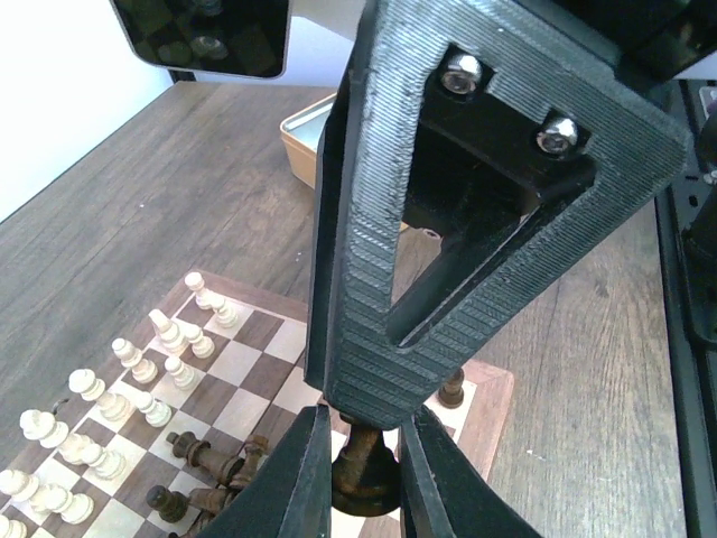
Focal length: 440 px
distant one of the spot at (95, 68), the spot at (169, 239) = spot at (95, 68)
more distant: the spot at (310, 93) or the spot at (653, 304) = spot at (310, 93)
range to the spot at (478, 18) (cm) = 6.9
